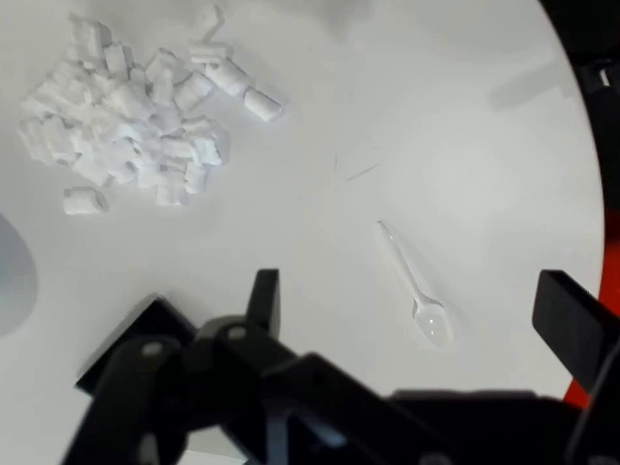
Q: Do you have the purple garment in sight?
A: no
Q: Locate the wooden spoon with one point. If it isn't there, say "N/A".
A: N/A
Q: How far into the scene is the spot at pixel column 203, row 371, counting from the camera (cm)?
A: 11.1 centimetres
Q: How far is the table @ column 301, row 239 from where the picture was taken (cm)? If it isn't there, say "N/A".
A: 43.0 centimetres
